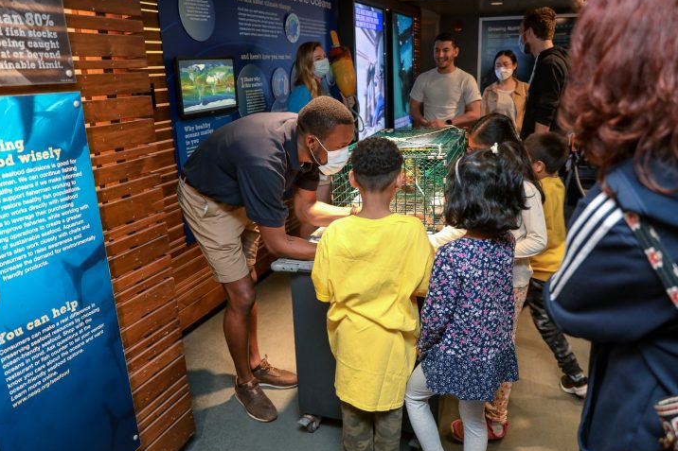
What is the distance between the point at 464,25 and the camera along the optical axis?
34.9ft

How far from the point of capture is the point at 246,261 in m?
2.71

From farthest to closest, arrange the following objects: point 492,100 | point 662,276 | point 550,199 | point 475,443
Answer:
point 492,100 → point 550,199 → point 475,443 → point 662,276

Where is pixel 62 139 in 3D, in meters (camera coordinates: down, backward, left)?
(-0.26, -1.62, 0.84)

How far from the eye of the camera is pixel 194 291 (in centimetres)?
353

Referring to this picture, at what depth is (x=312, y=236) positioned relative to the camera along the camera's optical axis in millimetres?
2367

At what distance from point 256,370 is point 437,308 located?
5.00 feet

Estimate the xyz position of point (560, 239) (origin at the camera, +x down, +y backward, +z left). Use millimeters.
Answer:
(69, -2546, -1065)

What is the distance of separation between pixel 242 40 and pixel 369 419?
2.91 metres

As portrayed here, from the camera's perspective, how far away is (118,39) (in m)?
1.86

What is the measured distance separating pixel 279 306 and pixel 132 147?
2114 mm

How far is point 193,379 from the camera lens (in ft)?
9.69

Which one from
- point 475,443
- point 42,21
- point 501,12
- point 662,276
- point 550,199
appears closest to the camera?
point 662,276

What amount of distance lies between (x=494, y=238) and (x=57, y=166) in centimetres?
137

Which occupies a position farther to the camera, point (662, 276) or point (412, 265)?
point (412, 265)

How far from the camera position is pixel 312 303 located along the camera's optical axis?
2.26m

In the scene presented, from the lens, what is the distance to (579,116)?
829 millimetres

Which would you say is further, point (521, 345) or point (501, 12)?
point (501, 12)

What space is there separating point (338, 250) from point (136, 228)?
2.53 ft

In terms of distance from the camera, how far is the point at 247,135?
2308mm

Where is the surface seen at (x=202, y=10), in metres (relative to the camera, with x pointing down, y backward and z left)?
(-1.37, -3.38, 0.87)

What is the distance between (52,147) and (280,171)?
0.91m

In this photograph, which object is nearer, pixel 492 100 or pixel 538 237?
pixel 538 237
